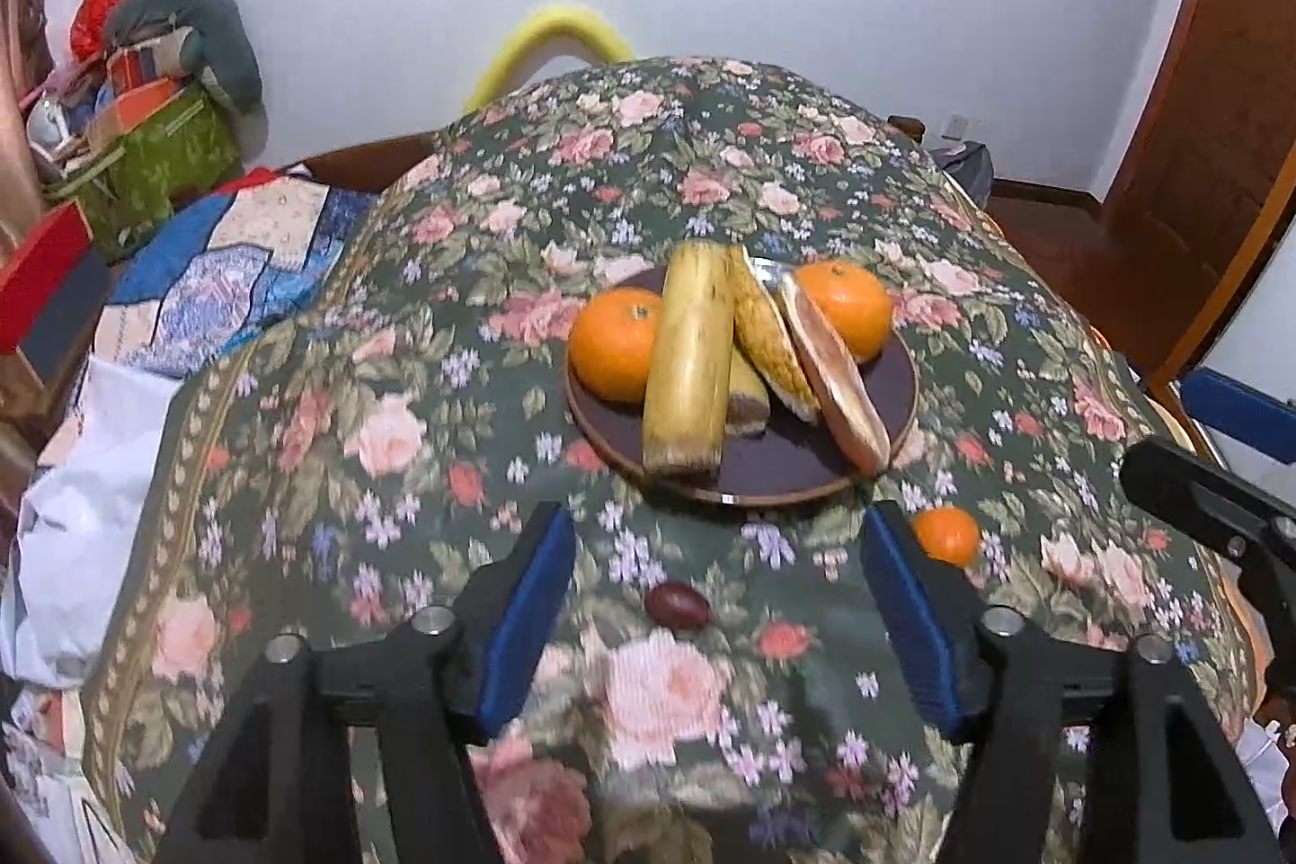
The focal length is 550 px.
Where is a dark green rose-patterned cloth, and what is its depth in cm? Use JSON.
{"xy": [741, 787], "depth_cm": 15.6}
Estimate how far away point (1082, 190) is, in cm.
193.0
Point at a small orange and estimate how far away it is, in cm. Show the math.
Position in the image: (611, 336)
Endpoints: (600, 399), (621, 286)
Apparent size = √((621 - 600)² + (399 - 286)²) = 115 px
Actual size ≈ 5.7 cm
Distance from the camera = focal length × actual size / apparent size = 550 × 5.7 / 115 = 27.3 cm
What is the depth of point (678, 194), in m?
0.467
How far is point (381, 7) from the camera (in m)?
0.963
